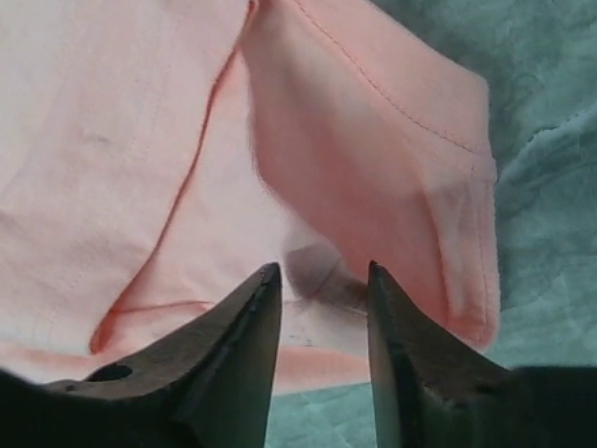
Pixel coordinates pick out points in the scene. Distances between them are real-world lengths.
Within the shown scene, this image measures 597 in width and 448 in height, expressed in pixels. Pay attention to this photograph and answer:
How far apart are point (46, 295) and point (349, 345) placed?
0.13 meters

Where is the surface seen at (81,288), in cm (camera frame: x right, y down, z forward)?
(-8.6, 2.6, 21.9)

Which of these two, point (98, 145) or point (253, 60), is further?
point (98, 145)

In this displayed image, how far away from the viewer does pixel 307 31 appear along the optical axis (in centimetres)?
16.6

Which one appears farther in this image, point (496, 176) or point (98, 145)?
point (98, 145)

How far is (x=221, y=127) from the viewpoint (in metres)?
0.18

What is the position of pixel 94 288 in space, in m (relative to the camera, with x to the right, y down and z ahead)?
(-0.081, 0.026, 0.218)

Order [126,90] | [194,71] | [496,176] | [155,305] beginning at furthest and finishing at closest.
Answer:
[155,305], [126,90], [194,71], [496,176]

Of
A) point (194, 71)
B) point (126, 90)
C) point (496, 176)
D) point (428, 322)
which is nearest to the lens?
point (428, 322)

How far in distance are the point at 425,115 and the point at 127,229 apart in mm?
127

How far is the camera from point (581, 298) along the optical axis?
0.16 m

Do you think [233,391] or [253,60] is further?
[253,60]

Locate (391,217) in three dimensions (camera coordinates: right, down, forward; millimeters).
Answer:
(31, -2, 177)

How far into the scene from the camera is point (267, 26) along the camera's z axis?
169 mm

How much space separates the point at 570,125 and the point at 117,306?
7.21 inches

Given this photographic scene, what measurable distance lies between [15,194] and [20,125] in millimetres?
29

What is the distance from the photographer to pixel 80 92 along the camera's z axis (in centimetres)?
20.5

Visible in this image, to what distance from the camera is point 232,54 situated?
16.7 centimetres

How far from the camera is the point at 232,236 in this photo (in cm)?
19.9

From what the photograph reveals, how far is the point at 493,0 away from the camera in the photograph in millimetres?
145

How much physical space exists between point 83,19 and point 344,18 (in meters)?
0.10

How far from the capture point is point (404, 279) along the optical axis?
178 millimetres

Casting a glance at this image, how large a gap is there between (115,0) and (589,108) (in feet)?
0.52
